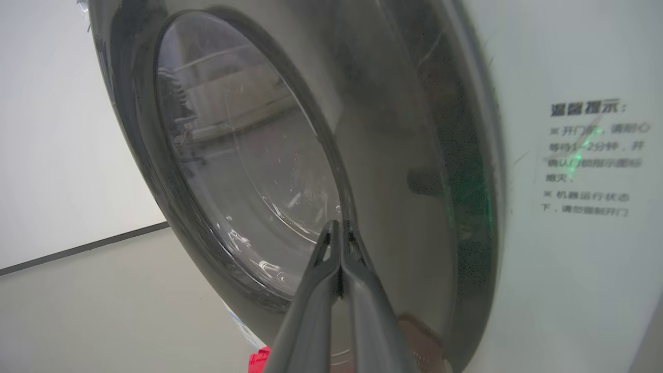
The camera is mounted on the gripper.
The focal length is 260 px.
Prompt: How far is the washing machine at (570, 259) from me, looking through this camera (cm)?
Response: 11.0 centimetres.

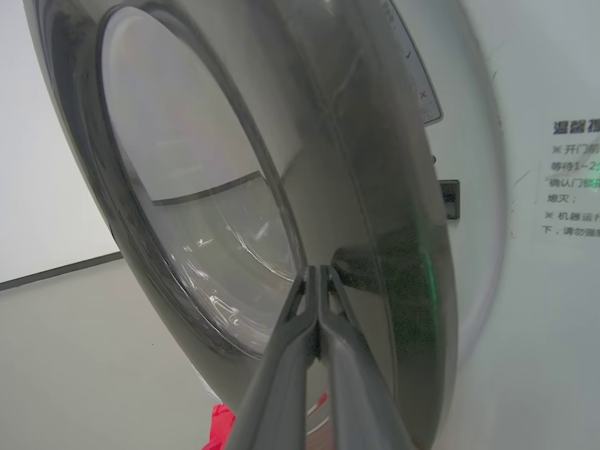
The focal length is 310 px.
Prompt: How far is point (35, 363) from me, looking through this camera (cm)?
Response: 82.4 centimetres.

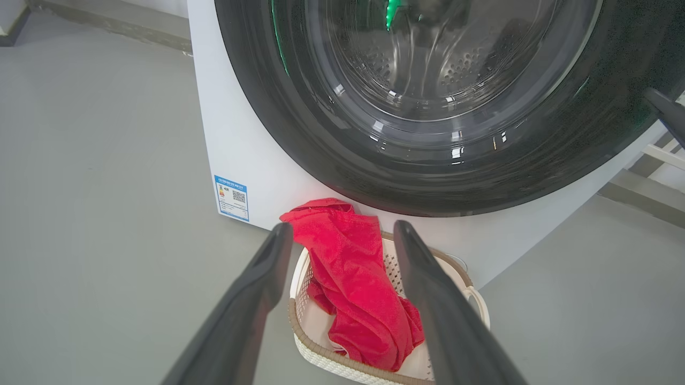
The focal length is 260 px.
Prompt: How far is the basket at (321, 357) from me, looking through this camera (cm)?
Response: 31.4 centimetres.

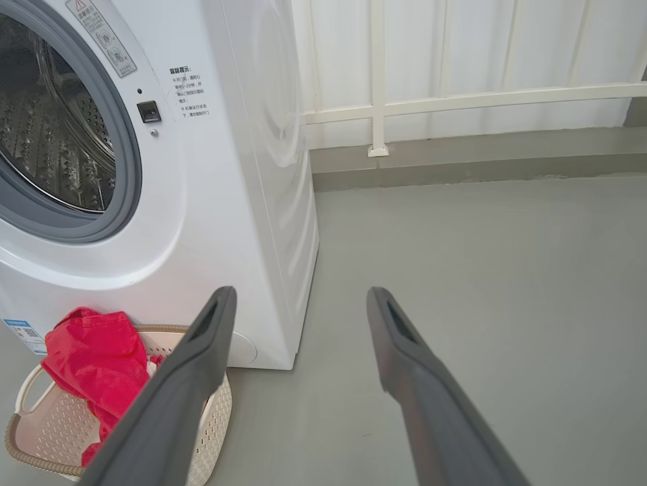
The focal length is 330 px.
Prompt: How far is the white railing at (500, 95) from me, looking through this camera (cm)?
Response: 110.9 centimetres.

